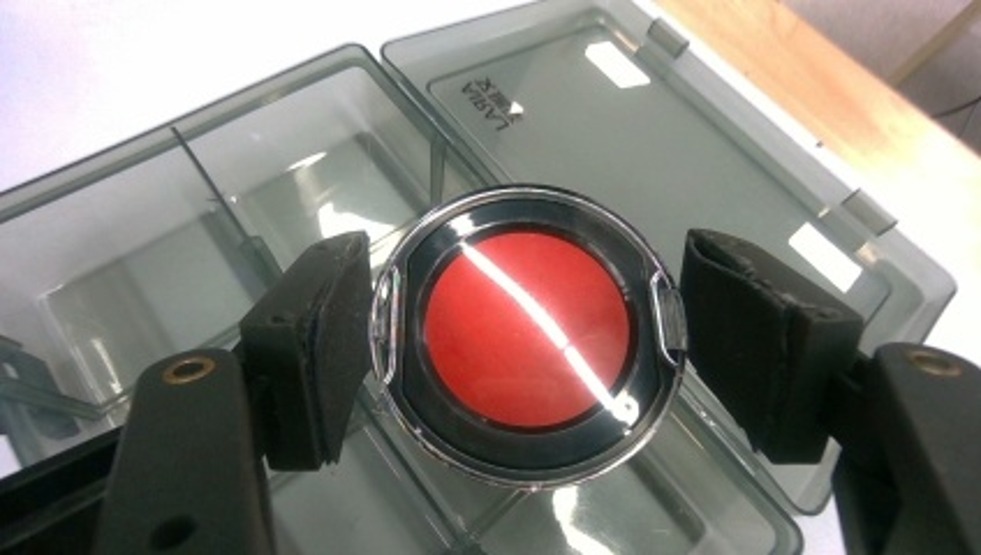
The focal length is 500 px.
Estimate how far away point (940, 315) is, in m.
0.194
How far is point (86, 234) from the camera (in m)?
0.174
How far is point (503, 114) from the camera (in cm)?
21.7
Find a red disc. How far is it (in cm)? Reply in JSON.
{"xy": [526, 311], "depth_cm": 8.9}
